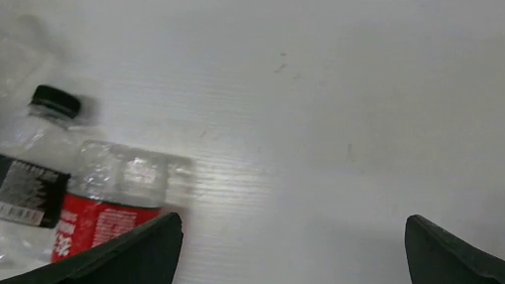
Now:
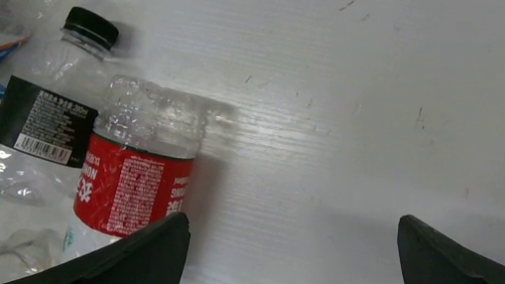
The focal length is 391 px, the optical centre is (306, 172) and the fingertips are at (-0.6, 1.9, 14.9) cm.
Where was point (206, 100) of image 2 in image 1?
[167, 156]
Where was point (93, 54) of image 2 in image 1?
[59, 124]
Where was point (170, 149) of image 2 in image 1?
[140, 200]
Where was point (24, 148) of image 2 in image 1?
out of view
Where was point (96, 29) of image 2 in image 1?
[62, 102]
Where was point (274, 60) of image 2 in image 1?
[223, 116]
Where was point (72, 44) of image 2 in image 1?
[39, 117]
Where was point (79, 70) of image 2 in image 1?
[47, 139]
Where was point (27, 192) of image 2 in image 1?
out of view
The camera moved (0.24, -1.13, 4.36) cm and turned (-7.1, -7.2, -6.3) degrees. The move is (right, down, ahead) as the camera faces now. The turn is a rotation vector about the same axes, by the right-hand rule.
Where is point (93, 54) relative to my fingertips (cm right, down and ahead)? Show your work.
In image 1: (59, 124)
Lens distortion: small
With the camera's turn undone = (59, 124) rotated by (7.1, 7.2, 6.3) degrees = (126, 55)
Shift in x = 126 - 93 = 33 px
Pixels from centre = 126 - 306 = -180 px
Depth = (focal length * move right - pixels from centre * move ahead) / shift = (391 * 0.24 - (-180) * 4.36) / 33 = (93.84 - (-784.8)) / 33 = 878.64 / 33 = 26.6 cm
Right of the camera: about -14.7 cm
Down from the camera: about -8.2 cm
Offset = (right, down, depth) - fingertips = (-14.7, -8.2, 26.6) - (-0.6, 1.9, 14.9) = (-14.1, -10.1, 11.7) cm
Between the fingers? no
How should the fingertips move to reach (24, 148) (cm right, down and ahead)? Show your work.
In image 1: out of view, so can't triangulate
Estimated depth: about 23.8 cm
Right of the camera: about -17.5 cm
Down from the camera: about -1.5 cm
Offset = (right, down, depth) - fingertips = (-17.5, -1.5, 23.8) - (-0.6, 1.9, 14.9) = (-16.9, -3.4, 8.9) cm
Between the fingers? no
